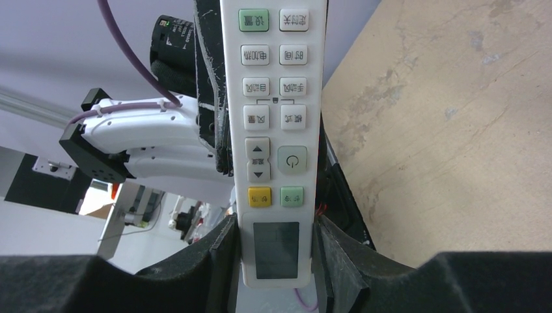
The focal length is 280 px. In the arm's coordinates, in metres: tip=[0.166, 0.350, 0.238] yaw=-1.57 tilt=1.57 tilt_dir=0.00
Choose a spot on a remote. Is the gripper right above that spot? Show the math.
Remote: at (273, 29)
Spot straight below the gripper: (515, 286)
Offset right in the image ≈ 0.074 m (measured parallel to the ground, though from here the point appears left of the landing spot)
Offset up in the image ≈ 0.017 m
Image right, in the arm's axes = (cos(yaw), sin(yaw)) = (cos(-1.57), sin(-1.57)) = (0.001, -1.000)
Image up, in the arm's axes = (-sin(yaw), cos(yaw)) = (1.000, 0.001)
Move = offset right · image right + offset up · image up = 0.074 · (0.001, -1.000) + 0.017 · (1.000, 0.001) = (0.017, -0.074) m
Target = tip + move = (0.166, 0.350) + (0.017, -0.074) = (0.183, 0.276) m
Length of the move = √(0.017² + (-0.074)²) = 0.076 m
Lined up (within 0.02 m)? 0.076 ≥ 0.02, so no
